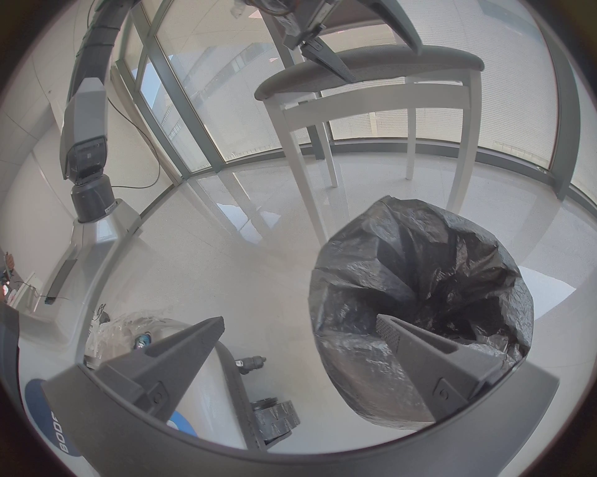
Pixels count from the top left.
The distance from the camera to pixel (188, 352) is 5 centimeters.
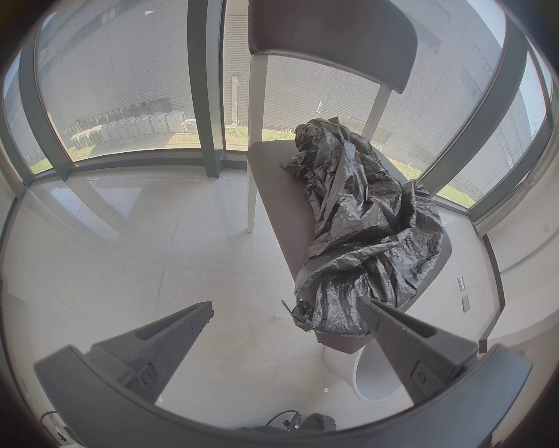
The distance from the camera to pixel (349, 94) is 55 centimeters.
